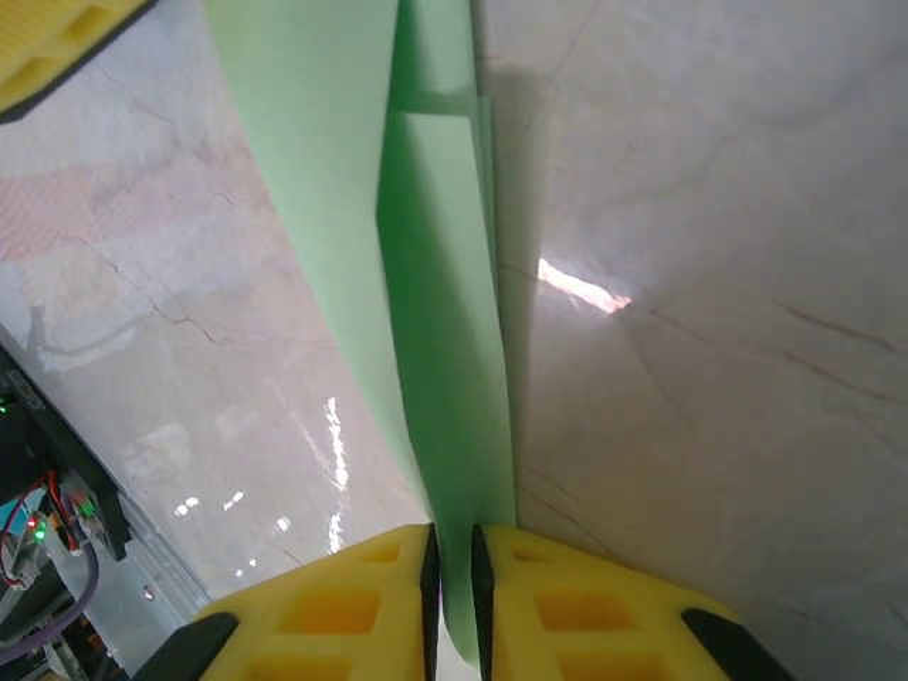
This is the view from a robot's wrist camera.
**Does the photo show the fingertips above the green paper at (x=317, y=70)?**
No.

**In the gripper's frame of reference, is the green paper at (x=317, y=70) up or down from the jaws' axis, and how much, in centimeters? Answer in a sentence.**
The up/down offset of the green paper at (x=317, y=70) from the tool axis, in the gripper's frame, is 7.2 cm up.

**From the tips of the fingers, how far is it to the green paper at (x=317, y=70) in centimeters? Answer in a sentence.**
The Euclidean distance from the gripper fingertips to the green paper at (x=317, y=70) is 7.5 cm.

